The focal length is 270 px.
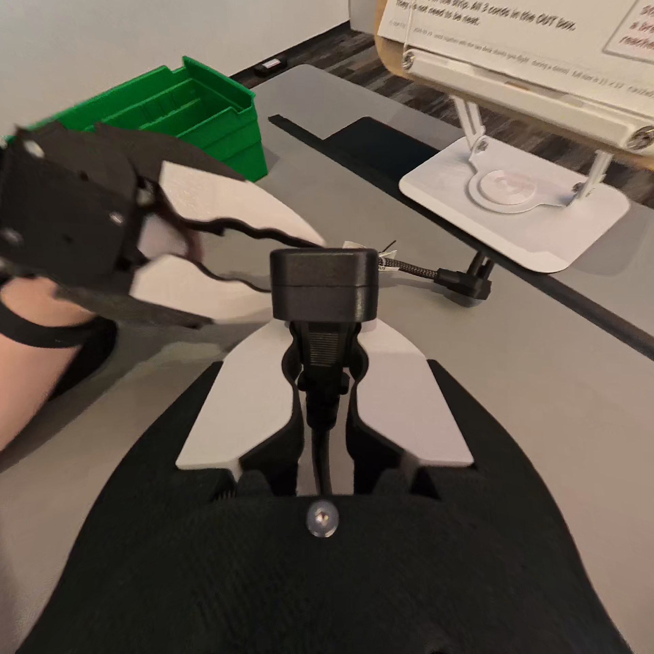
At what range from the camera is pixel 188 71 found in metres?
0.43

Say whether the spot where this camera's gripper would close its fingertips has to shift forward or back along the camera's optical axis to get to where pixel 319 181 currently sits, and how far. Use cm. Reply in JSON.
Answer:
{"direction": "forward", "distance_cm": 26.1}

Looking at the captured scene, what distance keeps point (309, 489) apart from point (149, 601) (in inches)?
8.04

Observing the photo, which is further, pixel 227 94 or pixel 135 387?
pixel 227 94

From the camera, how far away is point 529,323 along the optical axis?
26.6 cm

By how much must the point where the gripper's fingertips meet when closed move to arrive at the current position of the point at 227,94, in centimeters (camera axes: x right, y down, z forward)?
(-13.9, -32.0, 24.0)

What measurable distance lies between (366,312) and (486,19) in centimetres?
27.6

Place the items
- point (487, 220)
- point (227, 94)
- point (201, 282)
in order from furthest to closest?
point (227, 94)
point (487, 220)
point (201, 282)

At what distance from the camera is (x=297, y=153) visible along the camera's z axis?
44.6 centimetres

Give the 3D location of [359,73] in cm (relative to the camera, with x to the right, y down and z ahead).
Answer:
(25.5, -200.4, 217.1)

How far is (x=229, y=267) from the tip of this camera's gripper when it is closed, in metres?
0.25

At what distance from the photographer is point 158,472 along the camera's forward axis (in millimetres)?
61

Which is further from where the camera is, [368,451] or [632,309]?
[632,309]

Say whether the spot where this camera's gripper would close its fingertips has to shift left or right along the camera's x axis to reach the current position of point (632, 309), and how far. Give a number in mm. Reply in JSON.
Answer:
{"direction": "right", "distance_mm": 290}

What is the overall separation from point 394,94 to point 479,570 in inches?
101.85

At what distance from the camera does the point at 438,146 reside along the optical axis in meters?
0.41

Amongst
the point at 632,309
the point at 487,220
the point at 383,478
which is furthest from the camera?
the point at 487,220

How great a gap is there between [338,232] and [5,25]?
271.2 centimetres

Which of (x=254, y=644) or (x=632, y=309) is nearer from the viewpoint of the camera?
(x=254, y=644)

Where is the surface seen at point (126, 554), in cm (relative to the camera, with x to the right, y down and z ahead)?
(-3.6, 4.0, 4.9)

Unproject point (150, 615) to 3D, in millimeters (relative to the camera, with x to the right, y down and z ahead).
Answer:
(-26, 42, 40)

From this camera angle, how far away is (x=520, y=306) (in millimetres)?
275

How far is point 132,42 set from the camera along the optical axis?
187.8cm

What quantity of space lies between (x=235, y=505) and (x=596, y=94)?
0.30 m

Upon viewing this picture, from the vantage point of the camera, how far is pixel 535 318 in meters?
0.27

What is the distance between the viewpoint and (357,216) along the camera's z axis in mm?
362

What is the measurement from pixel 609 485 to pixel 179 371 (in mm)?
378
